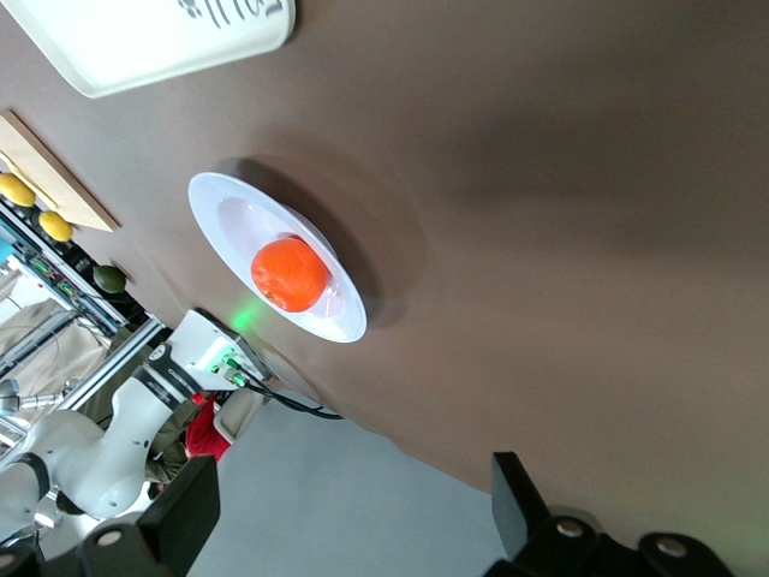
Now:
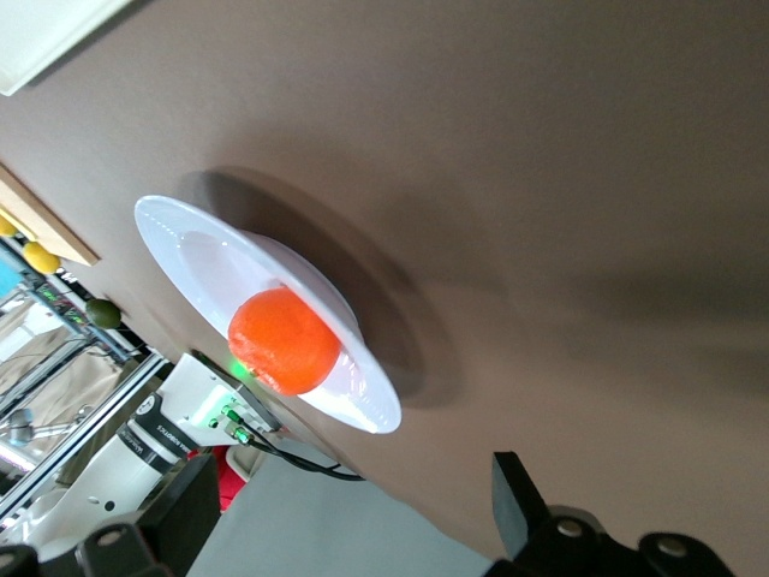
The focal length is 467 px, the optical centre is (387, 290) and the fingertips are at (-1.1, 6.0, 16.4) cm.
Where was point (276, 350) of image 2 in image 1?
[285, 277]
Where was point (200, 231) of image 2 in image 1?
[237, 196]
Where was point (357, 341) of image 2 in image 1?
[341, 271]
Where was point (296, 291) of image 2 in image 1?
[302, 236]
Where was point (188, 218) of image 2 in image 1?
[231, 186]
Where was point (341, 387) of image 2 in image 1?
[325, 313]
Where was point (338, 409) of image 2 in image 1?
[322, 328]
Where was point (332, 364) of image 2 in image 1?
[320, 293]
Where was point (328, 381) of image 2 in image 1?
[316, 307]
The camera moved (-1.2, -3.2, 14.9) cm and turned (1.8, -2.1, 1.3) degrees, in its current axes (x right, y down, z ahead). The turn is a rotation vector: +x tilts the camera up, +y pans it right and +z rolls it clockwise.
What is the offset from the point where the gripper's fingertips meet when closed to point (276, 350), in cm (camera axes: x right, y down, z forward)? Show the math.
Match in image 1: (285, 277)
Lens distortion: small
Without the rotation = (285, 277) rotated by (-1.8, 2.1, -1.3) degrees = (303, 294)
Shift in y = 294 - 350 = -56 px
Pixels from centre = 294 - 290 = 4 px
Depth = (focal length * move down - pixels from centre * move ahead) / shift = (467 * (-3.2) - 4 * 14.9) / (-56) = (-1494.4 - 59.6) / (-56) = -1554 / (-56) = 27.8 cm
Right of the camera = (x - centre x) * depth / focal length = (276 - 387) * 27.8 / 467 = -6.6 cm
Down from the camera = (y - centre y) * depth / focal length = (350 - 290) * 27.8 / 467 = 3.6 cm
Offset = (right, down, depth) - fingertips = (-6.6, 3.6, 27.8) - (-1.1, 6.0, 16.4) = (-5.5, -2.4, 11.4) cm
Would the fingertips close on that exact spot? no
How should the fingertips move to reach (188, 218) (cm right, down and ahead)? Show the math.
Match in image 1: (231, 186)
Lens distortion: small
Without the rotation = (231, 186) rotated by (-1.8, 2.1, -1.3) degrees = (249, 206)
Shift in x = 249 - 188 = 61 px
Pixels from centre = 249 - 387 = -138 px
Depth = (focal length * move right - pixels from centre * move ahead) / shift = (467 * (-1.2) - (-138) * 14.9) / 61 = (-560.4 - (-2056.2)) / 61 = 1495.8 / 61 = 24.5 cm
Right of the camera = (x - centre x) * depth / focal length = (188 - 387) * 24.5 / 467 = -10.4 cm
Down from the camera = (y - centre y) * depth / focal length = (218 - 290) * 24.5 / 467 = -3.8 cm
Offset = (right, down, depth) - fingertips = (-10.4, -3.8, 24.5) - (-1.1, 6.0, 16.4) = (-9.3, -9.8, 8.1) cm
Would the fingertips close on that exact spot? no
